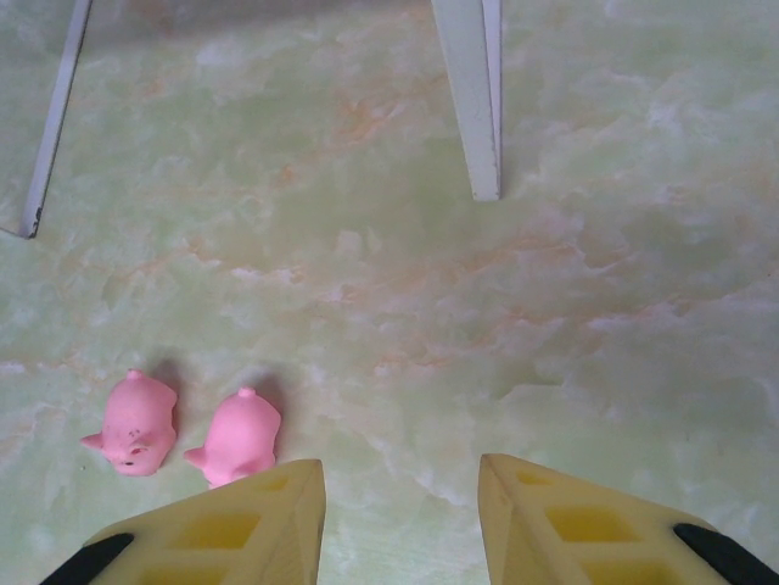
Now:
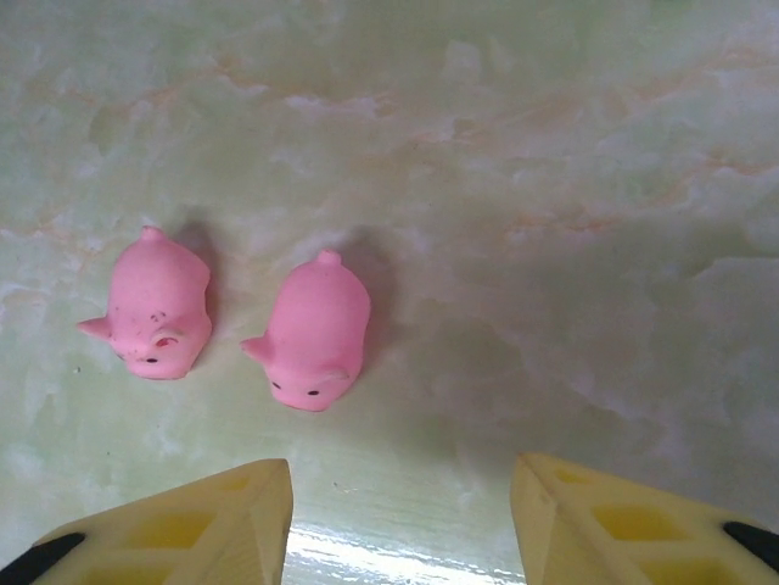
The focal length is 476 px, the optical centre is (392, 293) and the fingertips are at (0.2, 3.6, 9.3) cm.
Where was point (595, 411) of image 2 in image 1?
[434, 499]
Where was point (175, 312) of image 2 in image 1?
[146, 429]
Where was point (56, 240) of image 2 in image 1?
[75, 371]
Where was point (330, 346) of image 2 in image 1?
[243, 455]
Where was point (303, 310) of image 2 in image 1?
[227, 429]
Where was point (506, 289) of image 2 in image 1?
[374, 408]
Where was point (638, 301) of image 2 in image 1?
[463, 417]
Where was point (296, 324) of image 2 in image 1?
[222, 439]
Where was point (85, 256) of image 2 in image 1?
[94, 383]
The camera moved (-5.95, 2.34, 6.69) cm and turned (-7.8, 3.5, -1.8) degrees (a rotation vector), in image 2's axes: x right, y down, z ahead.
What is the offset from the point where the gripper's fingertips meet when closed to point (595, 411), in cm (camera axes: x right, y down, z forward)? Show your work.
Same point in image 1: (434, 499)
Lens distortion: small
Corrected for the turn = (434, 499) rotated by (7.8, -3.5, 1.8) degrees = (398, 426)
Disparity in x = 398 − 595 = -197 px
Pixels from centre = 398 − 392 = 6 px
Depth = (focal length × move right − pixels from centre × move ahead) ÷ disparity = (476 × (-5.95) − 6 × 6.69) ÷ (-197) = (-2832.2 − 40.14) ÷ (-197) = -2872.34 ÷ (-197) = 14.6 cm
Right of the camera = (x − centre x) × depth ÷ focal length = (595 − 392) × 14.6 ÷ 476 = 6.2 cm
Down from the camera = (y − centre y) × depth ÷ focal length = (411 − 293) × 14.6 ÷ 476 = 3.6 cm
From the fingertips = (right, down, depth) − fingertips = (6.2, 3.6, 14.6) − (0.2, 3.6, 9.3) = (6.0, 0.0, 5.3) cm
Is that point where the fingertips would close? no
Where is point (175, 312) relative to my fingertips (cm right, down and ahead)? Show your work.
Same point in image 1: (146, 429)
Lens distortion: small
Corrected for the turn = (146, 429) rotated by (7.8, -3.5, 1.8) degrees = (112, 356)
Disparity in x = 112 − 175 = -63 px
Pixels from centre = 112 − 392 = -280 px
Depth = (focal length × move right − pixels from centre × move ahead) ÷ disparity = (476 × (-5.95) − (-280) × 6.69) ÷ (-63) = (-2832.2 − (-1873.2)) ÷ (-63) = -959 ÷ (-63) = 15.2 cm
Right of the camera = (x − centre x) × depth ÷ focal length = (175 − 392) × 15.2 ÷ 476 = -6.9 cm
Down from the camera = (y − centre y) × depth ÷ focal length = (312 − 293) × 15.2 ÷ 476 = 0.6 cm
From the fingertips = (right, down, depth) − fingertips = (-6.9, 0.6, 15.2) − (0.2, 3.6, 9.3) = (-7.1, -3.0, 5.9) cm
Is that point where the fingertips would close? no
